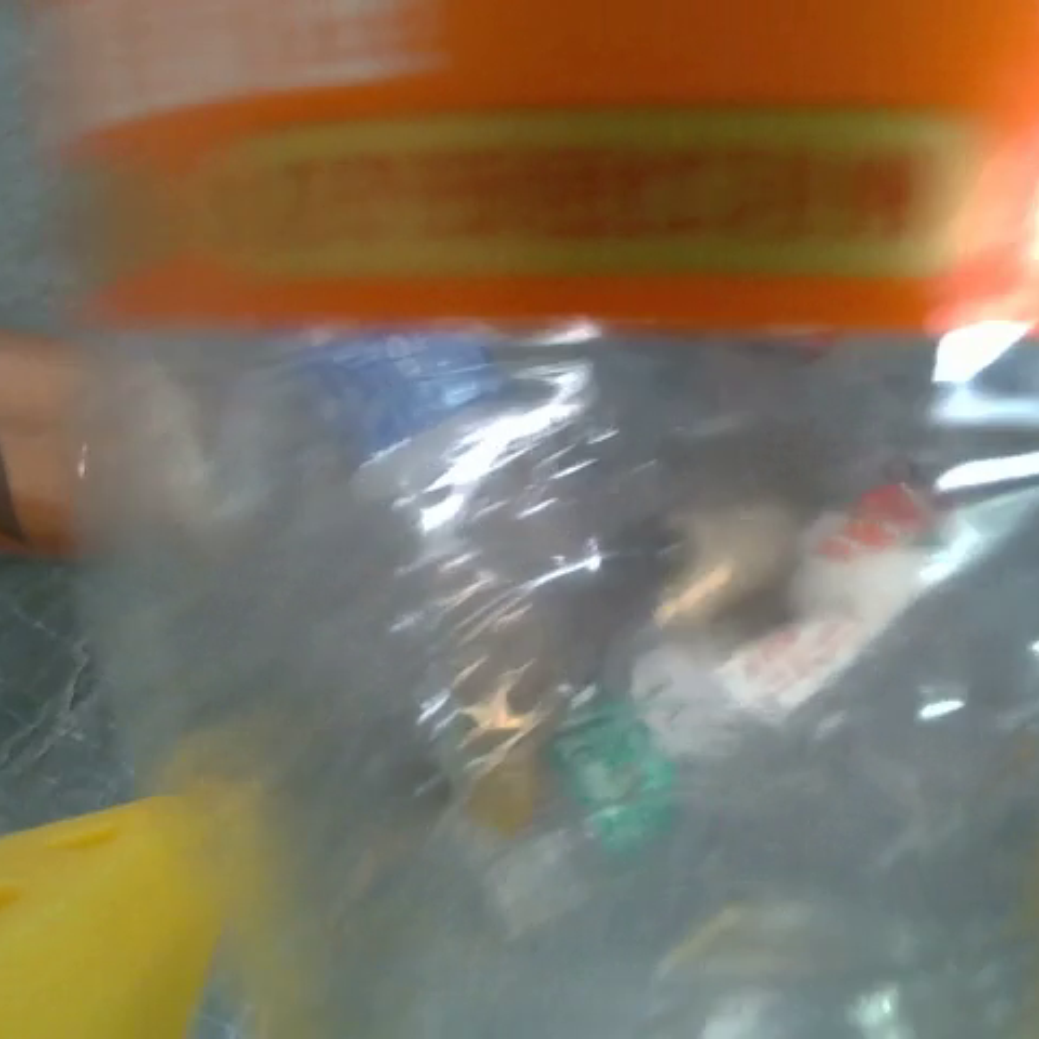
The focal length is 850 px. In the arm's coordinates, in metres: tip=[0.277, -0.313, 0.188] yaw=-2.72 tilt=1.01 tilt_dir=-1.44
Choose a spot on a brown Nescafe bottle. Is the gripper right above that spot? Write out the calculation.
Brown Nescafe bottle: pixel (14, 455)
Going straight down, the gripper lands at: (389, 926)
Gap right in the picture ≈ -0.107 m
Gap up in the picture ≈ 0.095 m
Picture right, in the arm's axes = (cos(yaw), sin(yaw)) = (cos(-2.72), sin(-2.72)) = (-0.912, -0.409)
Picture up, in the arm's axes = (-sin(yaw), cos(yaw)) = (0.409, -0.912)
Move = gap right × picture right + gap up × picture up = -0.107 × (-0.912, -0.409) + 0.095 × (0.409, -0.912) = (0.136, -0.043) m
New position = tip + move = (0.277, -0.313) + (0.136, -0.043) = (0.413, -0.356) m
Length of the move = √(0.136² + (-0.043)²) = 0.143 m
Lined up (within 0.02 m)? 0.143 ≥ 0.02, so no
